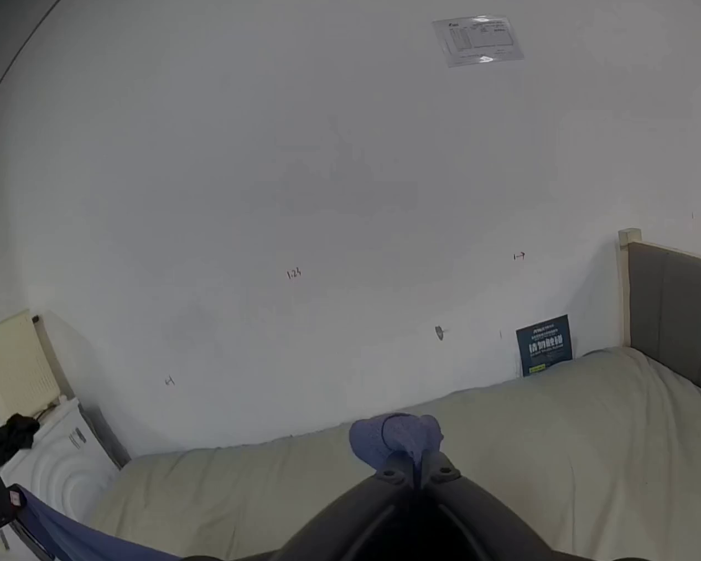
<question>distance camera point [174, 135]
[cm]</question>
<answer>86.3 cm</answer>
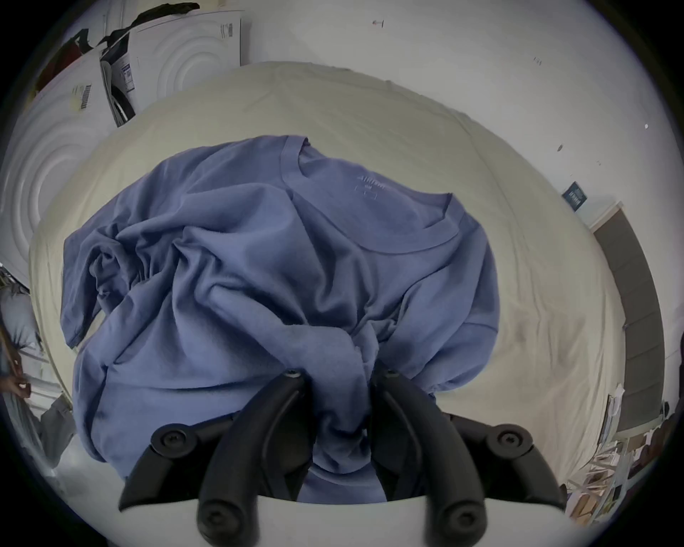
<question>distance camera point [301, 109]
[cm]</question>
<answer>22.4 cm</answer>
